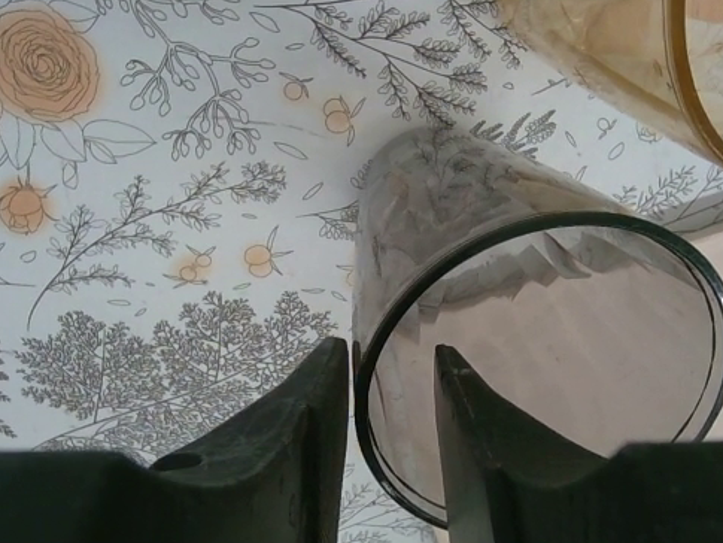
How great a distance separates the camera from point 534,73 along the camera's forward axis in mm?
229

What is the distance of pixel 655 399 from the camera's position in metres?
0.149

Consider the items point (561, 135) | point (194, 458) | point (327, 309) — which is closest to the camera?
point (194, 458)

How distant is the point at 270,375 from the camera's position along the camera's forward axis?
278mm

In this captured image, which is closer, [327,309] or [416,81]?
[416,81]

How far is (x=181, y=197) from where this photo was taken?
0.238m

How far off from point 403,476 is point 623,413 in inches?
2.58

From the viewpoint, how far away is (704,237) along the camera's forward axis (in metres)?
0.262

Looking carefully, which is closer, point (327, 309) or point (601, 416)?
point (601, 416)

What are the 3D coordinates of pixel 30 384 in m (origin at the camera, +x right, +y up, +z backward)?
(-0.150, -0.051, -0.269)

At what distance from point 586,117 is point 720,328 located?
0.137 m

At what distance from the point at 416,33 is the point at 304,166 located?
0.218ft

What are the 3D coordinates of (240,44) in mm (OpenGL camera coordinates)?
(-44, 83, -216)

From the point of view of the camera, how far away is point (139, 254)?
24.7 centimetres

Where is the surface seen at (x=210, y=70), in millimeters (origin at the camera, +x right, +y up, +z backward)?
(-56, 74, -219)

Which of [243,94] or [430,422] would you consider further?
[243,94]

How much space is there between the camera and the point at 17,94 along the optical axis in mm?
217

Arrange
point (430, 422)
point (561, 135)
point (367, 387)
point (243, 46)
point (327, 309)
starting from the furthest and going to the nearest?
point (327, 309) → point (561, 135) → point (243, 46) → point (430, 422) → point (367, 387)

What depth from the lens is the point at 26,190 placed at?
23.2 cm

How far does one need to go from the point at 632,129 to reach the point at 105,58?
0.686ft

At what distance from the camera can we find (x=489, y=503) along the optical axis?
6.1cm

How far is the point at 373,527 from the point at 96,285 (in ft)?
0.652

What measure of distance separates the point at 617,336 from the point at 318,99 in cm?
13.9
